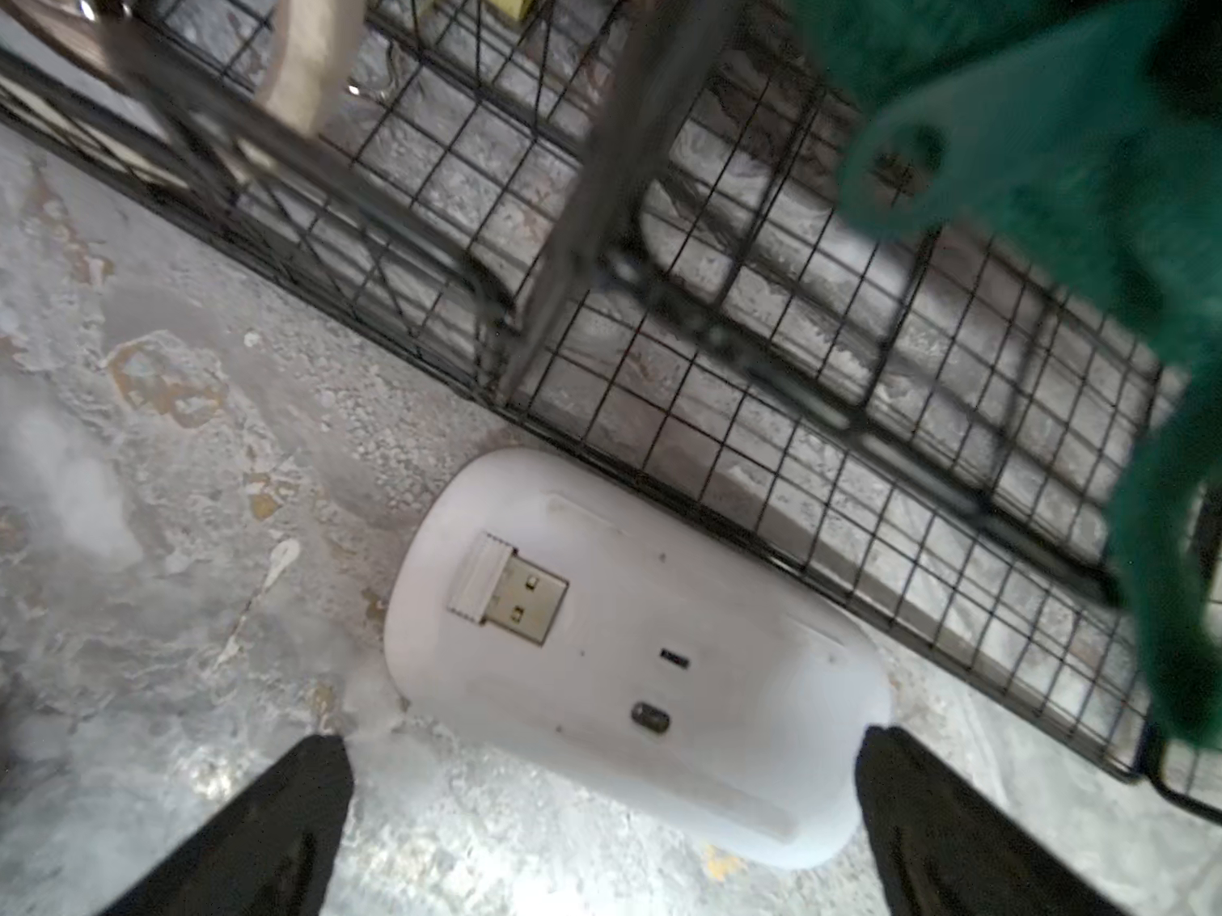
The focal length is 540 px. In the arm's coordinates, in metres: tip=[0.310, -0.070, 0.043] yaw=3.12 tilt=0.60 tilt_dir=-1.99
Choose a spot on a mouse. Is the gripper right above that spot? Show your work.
Mouse: pixel (622, 651)
Spot straight below the gripper: (594, 731)
Error right in the image ~ 0.005 m
Error up in the image ~ 0.014 m
Image right, in the arm's axes = (cos(yaw), sin(yaw)) = (cos(3.12), sin(3.12)) = (-1.000, 0.022)
Image up, in the arm's axes = (-sin(yaw), cos(yaw)) = (-0.022, -1.000)
Move = error right * image right + error up * image up = 0.005 * (-1.000, 0.022) + 0.014 * (-0.022, -1.000) = (-0.005, -0.014) m
Goal = tip + move = (0.310, -0.070) + (-0.005, -0.014) = (0.305, -0.084) m
Distance to move = sqrt((-0.005)**2 + (-0.014)**2) = 0.015 m
Lined up (within 0.02 m)? 0.015 < 0.02, so yes
